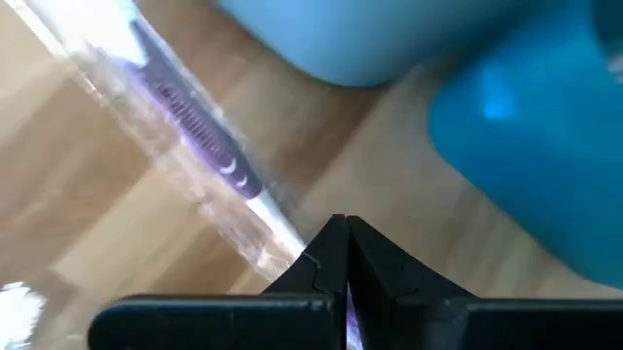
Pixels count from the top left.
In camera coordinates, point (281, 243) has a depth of 11 cm.
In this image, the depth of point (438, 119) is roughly 11 cm.
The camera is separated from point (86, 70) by 10 cm.
